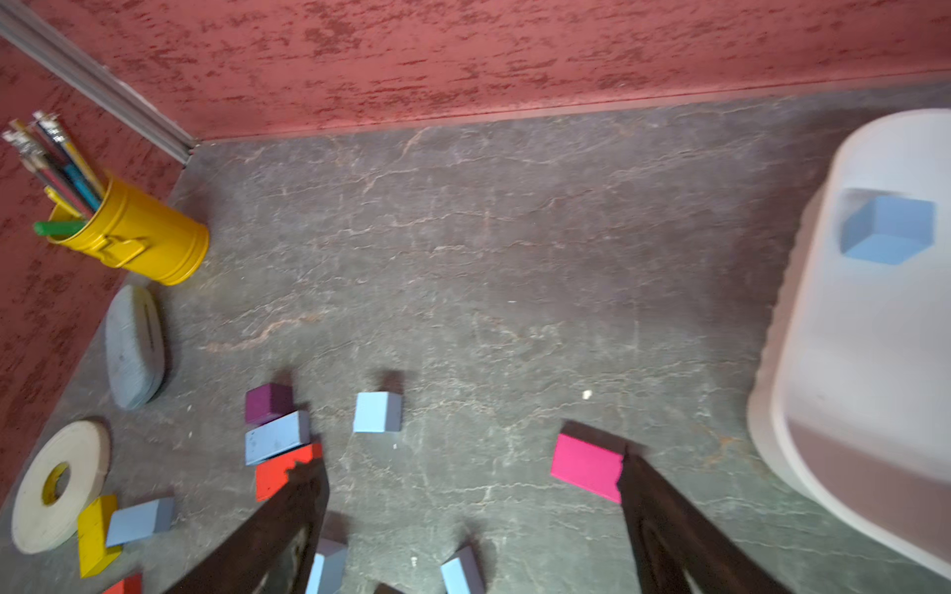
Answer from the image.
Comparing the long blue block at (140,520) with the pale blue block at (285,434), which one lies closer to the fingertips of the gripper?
The pale blue block
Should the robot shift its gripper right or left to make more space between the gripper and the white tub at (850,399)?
Left
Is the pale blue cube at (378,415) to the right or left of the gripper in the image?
Left
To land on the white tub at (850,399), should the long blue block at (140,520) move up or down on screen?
Up
